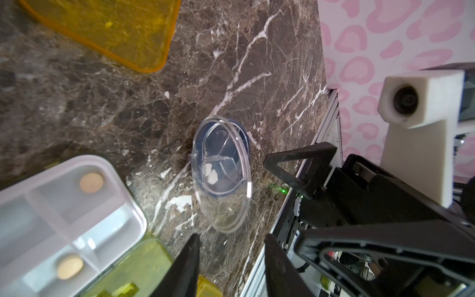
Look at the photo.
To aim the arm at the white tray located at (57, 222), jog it 89 mm to the left and 18 mm up.
